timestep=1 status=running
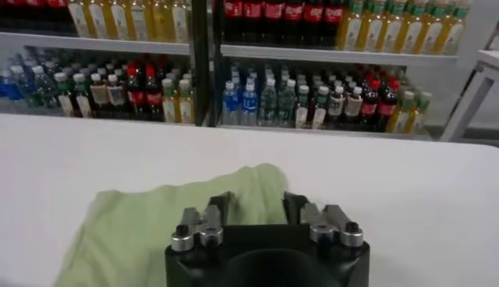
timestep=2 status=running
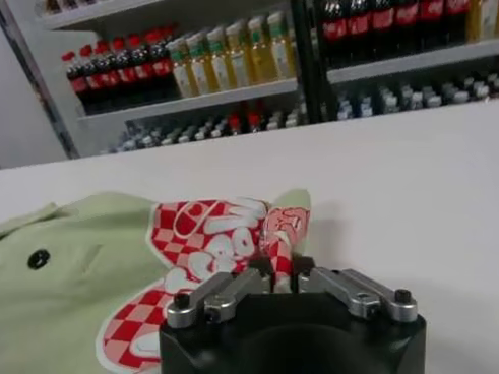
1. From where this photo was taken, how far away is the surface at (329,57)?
1006 millimetres
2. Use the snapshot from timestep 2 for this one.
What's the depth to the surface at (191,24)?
1396 millimetres
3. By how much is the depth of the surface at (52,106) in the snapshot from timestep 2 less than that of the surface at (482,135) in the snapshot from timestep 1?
462 millimetres
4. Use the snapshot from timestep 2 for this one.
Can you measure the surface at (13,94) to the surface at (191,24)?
1406 millimetres
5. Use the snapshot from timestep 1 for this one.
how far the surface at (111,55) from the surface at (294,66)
718 millimetres
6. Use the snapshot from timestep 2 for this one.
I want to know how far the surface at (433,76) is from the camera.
1060 millimetres
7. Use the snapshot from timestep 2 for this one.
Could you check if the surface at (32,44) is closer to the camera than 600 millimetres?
No
